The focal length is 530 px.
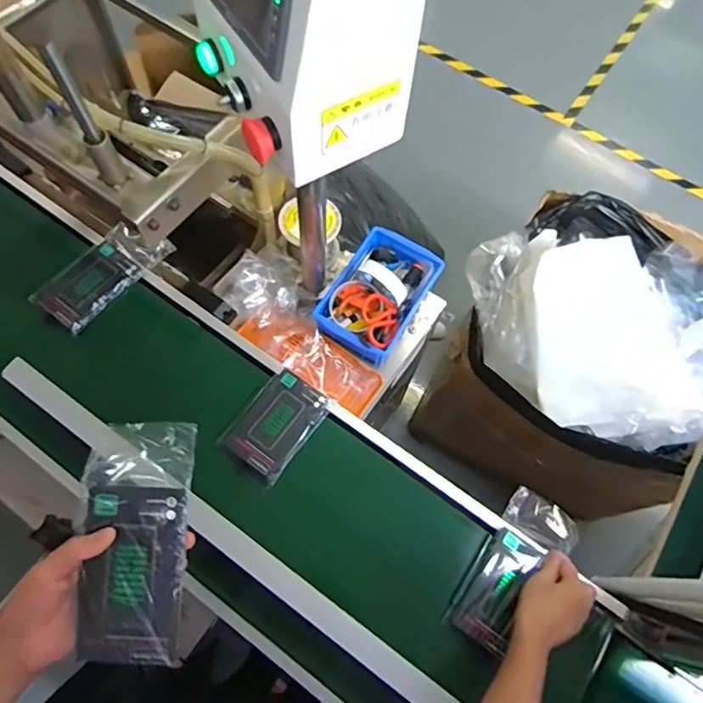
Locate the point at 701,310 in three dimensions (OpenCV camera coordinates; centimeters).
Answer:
(71.7, -8.4, 108.4)

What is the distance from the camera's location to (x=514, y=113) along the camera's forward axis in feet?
6.54

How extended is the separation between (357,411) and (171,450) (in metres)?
0.40

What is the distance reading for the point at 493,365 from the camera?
1.02 meters

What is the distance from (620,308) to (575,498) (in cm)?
41.3

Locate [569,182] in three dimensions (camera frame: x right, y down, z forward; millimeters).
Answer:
(807, -624, 1962)

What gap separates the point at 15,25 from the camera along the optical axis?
2.318 feet

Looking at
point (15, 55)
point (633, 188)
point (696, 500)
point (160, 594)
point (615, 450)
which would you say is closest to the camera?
point (160, 594)

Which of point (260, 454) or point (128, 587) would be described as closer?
point (128, 587)

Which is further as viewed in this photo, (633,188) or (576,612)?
(633,188)

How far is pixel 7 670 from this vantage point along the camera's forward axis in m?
0.39

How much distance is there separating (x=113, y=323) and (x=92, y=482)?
0.41 meters

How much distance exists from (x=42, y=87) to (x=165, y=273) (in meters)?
0.28

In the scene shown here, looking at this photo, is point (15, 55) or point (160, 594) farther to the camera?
point (15, 55)

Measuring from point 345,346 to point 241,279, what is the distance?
203mm

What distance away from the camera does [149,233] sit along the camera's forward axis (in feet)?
2.08

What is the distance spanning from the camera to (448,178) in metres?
2.08

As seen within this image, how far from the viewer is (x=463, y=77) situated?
2028 mm

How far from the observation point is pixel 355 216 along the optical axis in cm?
115.3

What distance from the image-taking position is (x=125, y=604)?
418 mm

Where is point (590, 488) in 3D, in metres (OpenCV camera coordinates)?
(0.503, 0.289, 1.115)

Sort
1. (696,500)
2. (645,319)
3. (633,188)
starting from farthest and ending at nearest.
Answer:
(633,188), (645,319), (696,500)

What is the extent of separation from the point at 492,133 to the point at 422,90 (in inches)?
12.38
